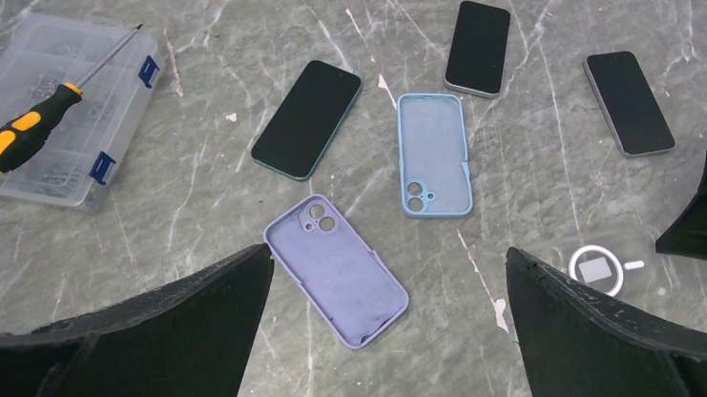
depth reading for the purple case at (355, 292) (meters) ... 0.401
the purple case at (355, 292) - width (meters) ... 0.076
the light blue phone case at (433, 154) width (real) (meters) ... 0.077
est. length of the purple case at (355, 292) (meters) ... 0.154
